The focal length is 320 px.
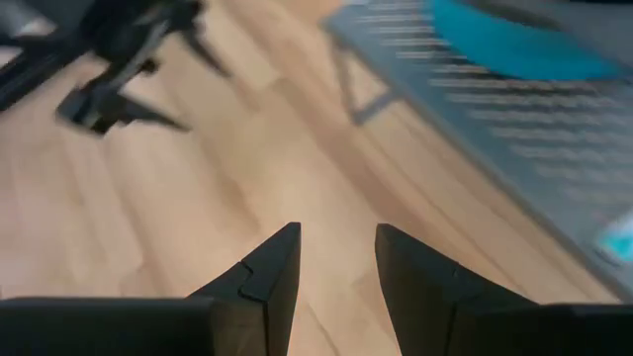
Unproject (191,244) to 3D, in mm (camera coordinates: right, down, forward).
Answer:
(-143, 75, 376)

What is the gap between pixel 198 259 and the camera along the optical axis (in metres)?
0.368

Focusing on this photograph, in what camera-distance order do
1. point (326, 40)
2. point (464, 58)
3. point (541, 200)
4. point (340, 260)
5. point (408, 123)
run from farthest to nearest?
point (326, 40)
point (408, 123)
point (340, 260)
point (464, 58)
point (541, 200)

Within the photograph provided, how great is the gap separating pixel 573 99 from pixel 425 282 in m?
0.173

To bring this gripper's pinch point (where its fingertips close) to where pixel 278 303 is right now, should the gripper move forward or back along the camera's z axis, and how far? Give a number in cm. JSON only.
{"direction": "back", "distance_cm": 4.0}

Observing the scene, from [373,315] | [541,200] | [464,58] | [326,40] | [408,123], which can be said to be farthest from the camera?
[326,40]

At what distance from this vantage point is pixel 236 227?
0.370 m

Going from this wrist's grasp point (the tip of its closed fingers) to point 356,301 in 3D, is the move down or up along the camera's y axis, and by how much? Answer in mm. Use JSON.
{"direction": "down", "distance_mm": 98}

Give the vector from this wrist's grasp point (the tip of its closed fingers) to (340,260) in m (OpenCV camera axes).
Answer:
(0.016, 0.063, 0.220)

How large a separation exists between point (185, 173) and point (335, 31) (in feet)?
0.895

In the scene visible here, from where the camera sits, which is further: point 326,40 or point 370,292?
point 326,40

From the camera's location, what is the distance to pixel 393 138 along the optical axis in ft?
1.190

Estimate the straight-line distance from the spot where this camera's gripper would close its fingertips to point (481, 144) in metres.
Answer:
0.116

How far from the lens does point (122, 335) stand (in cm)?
3.5

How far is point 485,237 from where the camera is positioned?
11.95 inches

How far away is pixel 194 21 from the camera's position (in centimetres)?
33.2

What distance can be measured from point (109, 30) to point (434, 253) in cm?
33.9

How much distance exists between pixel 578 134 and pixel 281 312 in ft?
0.602

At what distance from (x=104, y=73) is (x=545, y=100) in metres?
0.360

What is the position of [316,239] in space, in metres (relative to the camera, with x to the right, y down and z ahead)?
(0.001, 0.063, 0.343)

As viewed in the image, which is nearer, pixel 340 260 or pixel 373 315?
pixel 373 315

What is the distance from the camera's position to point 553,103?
0.180 metres

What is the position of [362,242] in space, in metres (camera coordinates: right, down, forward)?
(0.048, 0.064, 0.330)

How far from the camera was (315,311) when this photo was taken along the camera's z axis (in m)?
0.317

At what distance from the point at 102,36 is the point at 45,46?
14.30 inches

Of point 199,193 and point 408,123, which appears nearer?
point 408,123

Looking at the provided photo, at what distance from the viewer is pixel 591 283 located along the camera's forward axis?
271mm
